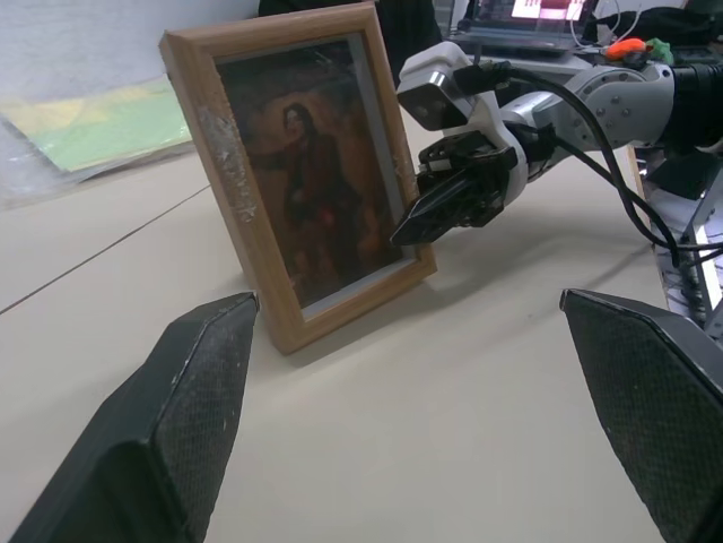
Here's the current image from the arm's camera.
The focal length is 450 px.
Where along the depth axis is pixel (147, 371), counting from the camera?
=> 6.5 cm
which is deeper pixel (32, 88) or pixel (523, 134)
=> Pixel (32, 88)
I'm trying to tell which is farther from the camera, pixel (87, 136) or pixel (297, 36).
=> Pixel (87, 136)
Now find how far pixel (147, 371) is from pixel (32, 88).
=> 72.6 cm
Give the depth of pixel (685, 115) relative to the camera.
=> 30.4 cm
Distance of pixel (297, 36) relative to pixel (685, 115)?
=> 26.9 cm
